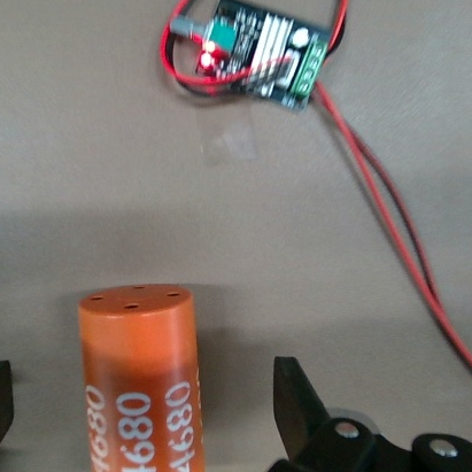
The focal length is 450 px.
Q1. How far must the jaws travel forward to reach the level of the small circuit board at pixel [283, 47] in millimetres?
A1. Along where the gripper points, the separation between its tips and the small circuit board is 27 mm.

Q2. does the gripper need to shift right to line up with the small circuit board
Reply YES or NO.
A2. YES.

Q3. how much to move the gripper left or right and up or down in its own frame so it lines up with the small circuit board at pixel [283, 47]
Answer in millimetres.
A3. The alignment correction needed for the small circuit board at pixel [283, 47] in the gripper frame is 55 mm to the right and 123 mm up.

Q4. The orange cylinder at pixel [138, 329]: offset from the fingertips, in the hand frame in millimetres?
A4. Relative to the gripper's fingertips, the orange cylinder is positioned 1 mm to the left, 21 mm up and 14 mm back.

